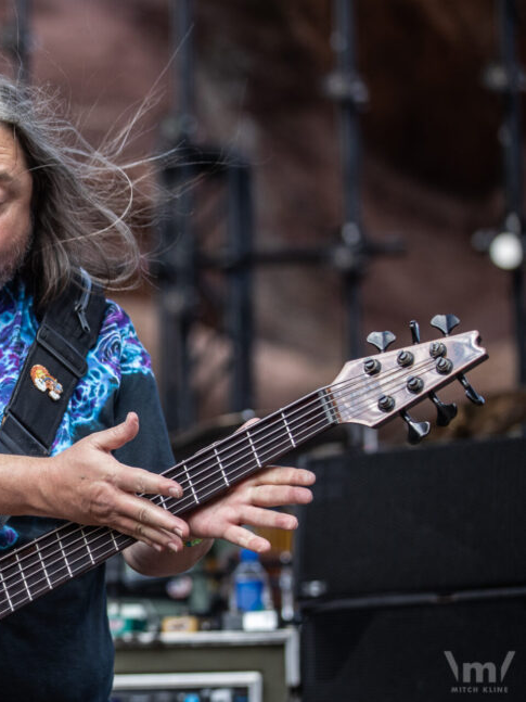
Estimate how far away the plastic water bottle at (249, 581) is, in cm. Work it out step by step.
Endpoints: (244, 549), (252, 611)
Actual span ≈ 23.7 cm
Span in pixels = sqrt((252 - 244)^2 + (611 - 549)^2) = 63 px
Focal length ≈ 2440 px
Distance = focal length * actual span / span in pixels = 2440 * 23.7 / 63 = 917.9 cm
